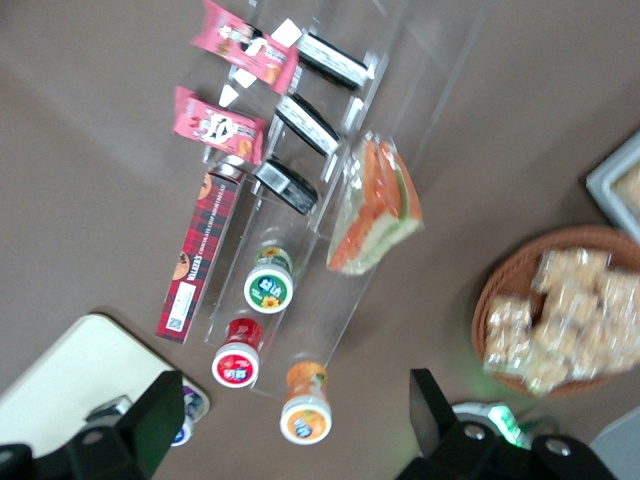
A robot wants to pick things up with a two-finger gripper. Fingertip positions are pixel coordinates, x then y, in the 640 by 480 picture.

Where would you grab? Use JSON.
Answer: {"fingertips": [[210, 346], [268, 362]]}

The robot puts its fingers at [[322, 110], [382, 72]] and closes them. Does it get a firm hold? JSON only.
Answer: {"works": false, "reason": "slips"}

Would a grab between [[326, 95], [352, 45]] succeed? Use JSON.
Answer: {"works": true}

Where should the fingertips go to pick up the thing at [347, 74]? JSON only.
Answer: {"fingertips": [[318, 86], [341, 42]]}

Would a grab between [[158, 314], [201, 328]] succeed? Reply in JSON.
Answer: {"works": false, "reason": "off_balance"}

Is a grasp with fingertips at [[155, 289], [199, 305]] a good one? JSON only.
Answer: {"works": false, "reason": "off_balance"}

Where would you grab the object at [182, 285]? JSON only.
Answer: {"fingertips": [[178, 247], [224, 264]]}

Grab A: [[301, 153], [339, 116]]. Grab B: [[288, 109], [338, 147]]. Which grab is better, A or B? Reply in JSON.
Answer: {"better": "A", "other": "finger_hits_object"}

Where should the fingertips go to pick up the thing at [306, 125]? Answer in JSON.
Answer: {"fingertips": [[293, 143], [325, 106]]}

